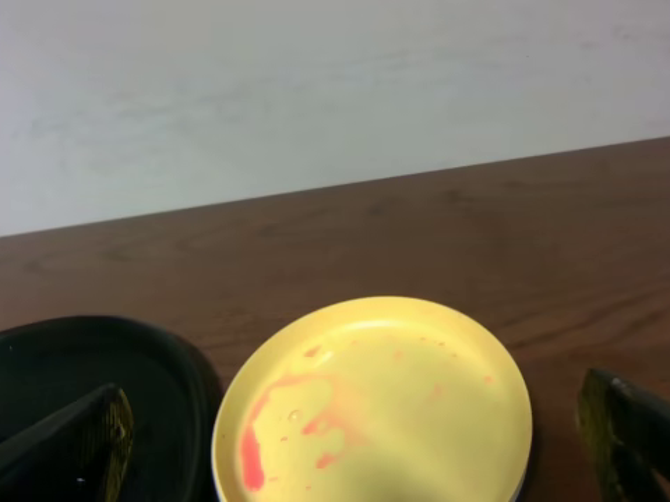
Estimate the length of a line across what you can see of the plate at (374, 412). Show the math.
True span ≈ 18.9 cm
Edges: (224, 399), (528, 399)
Span in the image = 528 − 224 = 304 px
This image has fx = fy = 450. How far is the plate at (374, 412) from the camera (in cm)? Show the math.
Distance = focal length × true span / span in the image = 450 × 18.9 / 304 = 28.0 cm
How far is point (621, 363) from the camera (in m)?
0.298
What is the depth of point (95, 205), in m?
0.633
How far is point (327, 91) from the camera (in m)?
0.552
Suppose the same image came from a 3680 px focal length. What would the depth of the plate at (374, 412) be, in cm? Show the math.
Distance = focal length × true span / span in the image = 3680 × 18.9 / 304 = 228.8 cm
